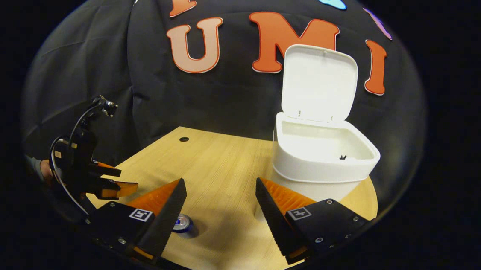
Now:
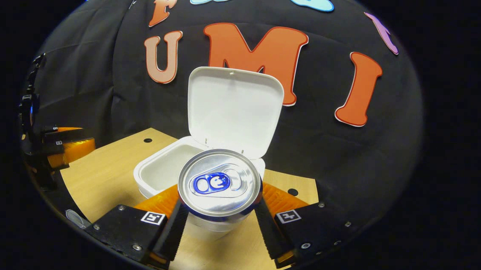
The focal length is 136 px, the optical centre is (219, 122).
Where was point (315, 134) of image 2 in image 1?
hidden
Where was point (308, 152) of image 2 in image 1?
hidden
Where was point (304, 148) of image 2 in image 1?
hidden
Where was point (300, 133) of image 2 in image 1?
hidden
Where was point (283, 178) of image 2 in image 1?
hidden
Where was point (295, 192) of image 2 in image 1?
hidden
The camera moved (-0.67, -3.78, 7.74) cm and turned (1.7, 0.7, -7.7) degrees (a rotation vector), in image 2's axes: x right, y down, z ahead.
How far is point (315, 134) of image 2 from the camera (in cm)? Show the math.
In image 1: hidden, so can't triangulate
Estimated depth ~ 41.3 cm
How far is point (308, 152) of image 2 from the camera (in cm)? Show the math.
In image 1: hidden, so can't triangulate
Estimated depth ~ 46.2 cm
